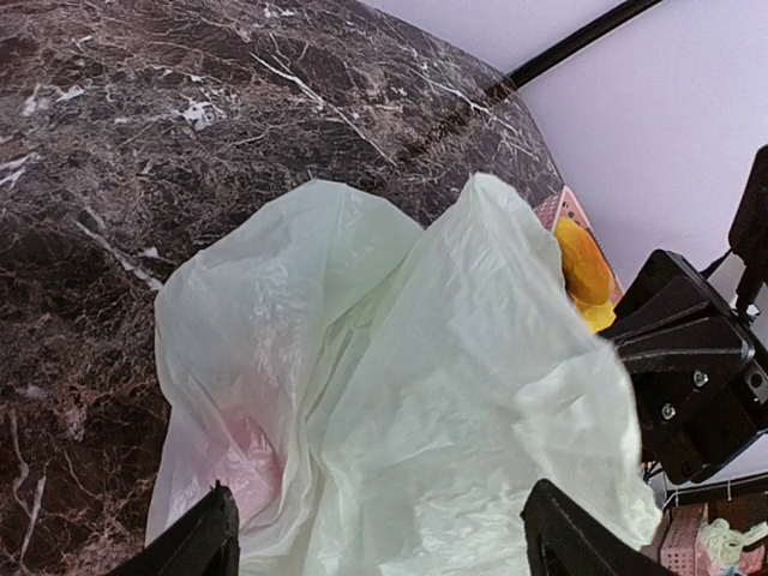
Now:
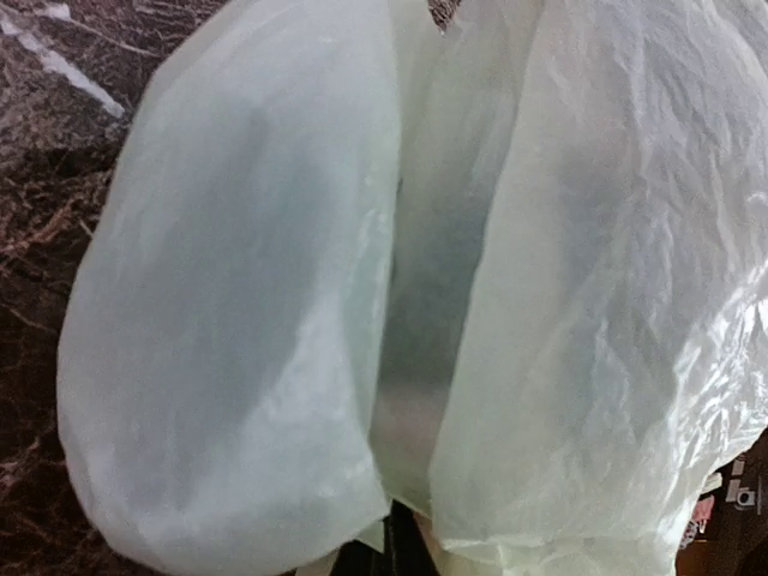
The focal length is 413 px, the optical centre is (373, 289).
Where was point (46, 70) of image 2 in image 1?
[151, 290]
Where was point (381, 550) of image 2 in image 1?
on the gripper
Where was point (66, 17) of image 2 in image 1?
[155, 255]
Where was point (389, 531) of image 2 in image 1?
on the gripper
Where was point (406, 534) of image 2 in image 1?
on the gripper
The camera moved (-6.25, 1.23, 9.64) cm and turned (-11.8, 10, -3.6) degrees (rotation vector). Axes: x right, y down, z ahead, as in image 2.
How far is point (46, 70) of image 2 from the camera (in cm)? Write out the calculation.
Same point in image 1: (151, 290)
Lens distortion: too large to triangulate
Estimated depth ≈ 7.5 cm
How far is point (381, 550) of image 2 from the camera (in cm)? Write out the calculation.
Same point in image 1: it moves with the camera, so can't triangulate
Estimated depth ≈ 6.8 cm
